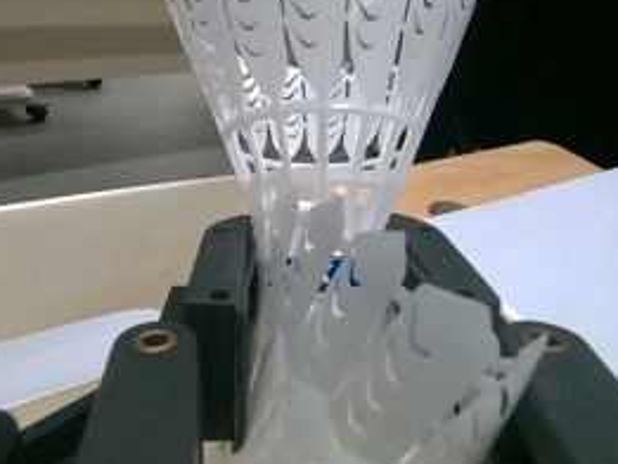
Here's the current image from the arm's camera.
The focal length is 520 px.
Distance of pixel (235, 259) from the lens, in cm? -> 9.0 cm
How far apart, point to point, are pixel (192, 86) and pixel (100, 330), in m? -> 1.937 m
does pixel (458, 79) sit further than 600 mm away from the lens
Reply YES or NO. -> YES
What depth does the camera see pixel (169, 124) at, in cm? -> 176.4 cm
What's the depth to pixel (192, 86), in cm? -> 205.7 cm
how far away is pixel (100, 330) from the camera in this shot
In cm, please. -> 26.8 cm
